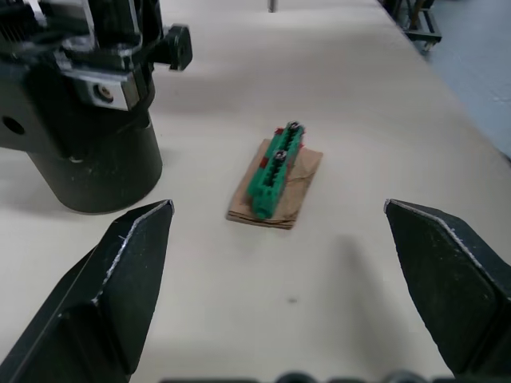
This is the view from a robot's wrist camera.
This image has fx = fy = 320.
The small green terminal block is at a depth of 12 cm.
